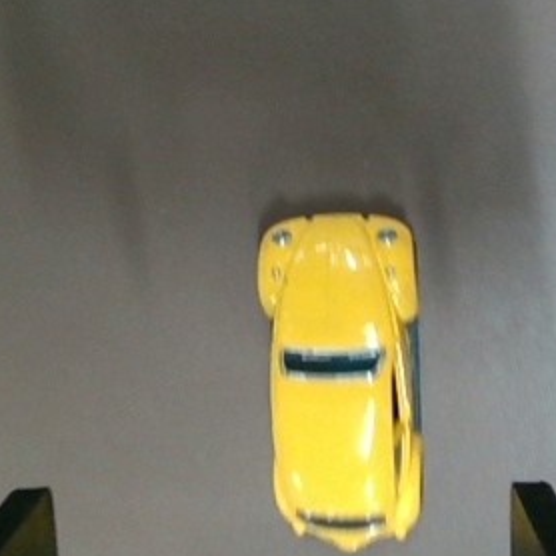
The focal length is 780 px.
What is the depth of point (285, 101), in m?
0.232
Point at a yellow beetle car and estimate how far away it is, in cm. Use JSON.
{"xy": [335, 271], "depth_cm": 20.5}
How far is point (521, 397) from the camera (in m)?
0.236
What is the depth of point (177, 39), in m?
0.233
